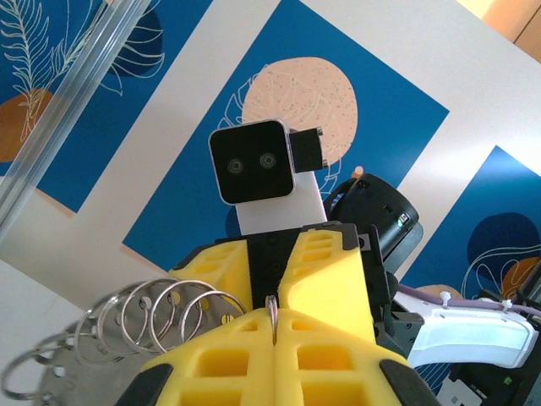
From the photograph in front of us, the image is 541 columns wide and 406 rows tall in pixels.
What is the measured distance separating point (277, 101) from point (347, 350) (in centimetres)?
65.4

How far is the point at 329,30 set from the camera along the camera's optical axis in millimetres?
669

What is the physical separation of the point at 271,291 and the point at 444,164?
0.65 m

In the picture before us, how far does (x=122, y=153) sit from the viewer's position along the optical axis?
0.68 meters

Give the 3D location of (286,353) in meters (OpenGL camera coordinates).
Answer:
(0.003, -0.031, -0.068)

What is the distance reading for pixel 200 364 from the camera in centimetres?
6.9

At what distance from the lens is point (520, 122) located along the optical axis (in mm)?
695

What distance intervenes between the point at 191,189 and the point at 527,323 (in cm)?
57.4

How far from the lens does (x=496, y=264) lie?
720 millimetres

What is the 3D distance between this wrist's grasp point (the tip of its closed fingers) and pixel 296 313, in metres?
0.01

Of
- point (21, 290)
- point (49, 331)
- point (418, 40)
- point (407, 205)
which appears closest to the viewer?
point (407, 205)

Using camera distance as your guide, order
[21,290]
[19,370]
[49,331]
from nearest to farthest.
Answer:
[19,370] → [49,331] → [21,290]

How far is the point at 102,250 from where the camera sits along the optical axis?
69.5 centimetres

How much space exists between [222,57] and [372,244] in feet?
1.96

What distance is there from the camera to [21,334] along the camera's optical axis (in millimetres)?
510

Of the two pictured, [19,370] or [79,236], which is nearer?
[19,370]

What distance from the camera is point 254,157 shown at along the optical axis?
0.18 m

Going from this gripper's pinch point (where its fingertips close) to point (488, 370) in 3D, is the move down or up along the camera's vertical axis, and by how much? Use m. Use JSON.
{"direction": "down", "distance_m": 0.161}

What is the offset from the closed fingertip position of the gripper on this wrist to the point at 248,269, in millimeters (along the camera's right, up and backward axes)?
(-12, 3, -64)

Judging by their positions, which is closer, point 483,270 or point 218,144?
point 218,144

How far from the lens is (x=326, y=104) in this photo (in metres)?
0.68

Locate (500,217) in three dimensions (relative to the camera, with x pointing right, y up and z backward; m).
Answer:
(0.496, -0.033, -0.711)

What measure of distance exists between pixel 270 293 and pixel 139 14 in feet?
2.25

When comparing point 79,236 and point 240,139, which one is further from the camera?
point 79,236

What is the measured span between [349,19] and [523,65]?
37.7 centimetres

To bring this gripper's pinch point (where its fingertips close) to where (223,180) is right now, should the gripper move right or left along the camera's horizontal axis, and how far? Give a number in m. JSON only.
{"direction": "left", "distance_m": 0.028}

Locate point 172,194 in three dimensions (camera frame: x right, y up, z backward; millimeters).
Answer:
(-205, 17, -689)
